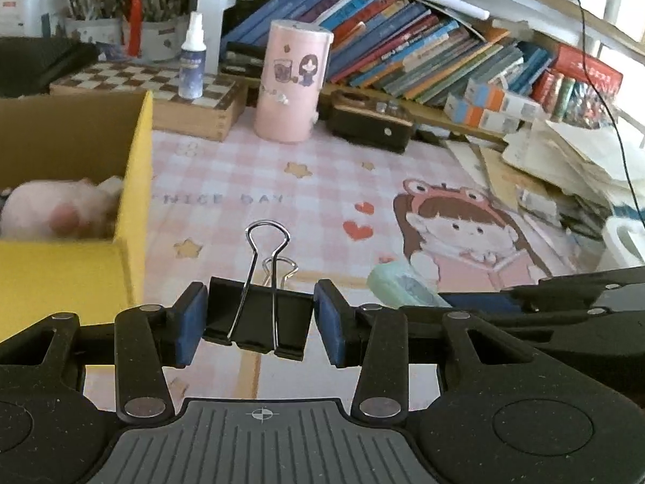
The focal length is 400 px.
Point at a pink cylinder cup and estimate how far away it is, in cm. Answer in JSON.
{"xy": [296, 54], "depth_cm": 49.0}
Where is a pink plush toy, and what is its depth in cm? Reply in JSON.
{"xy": [40, 209], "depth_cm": 25.1}
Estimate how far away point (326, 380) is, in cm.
25.8
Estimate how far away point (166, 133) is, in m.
0.532
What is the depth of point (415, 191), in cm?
49.9
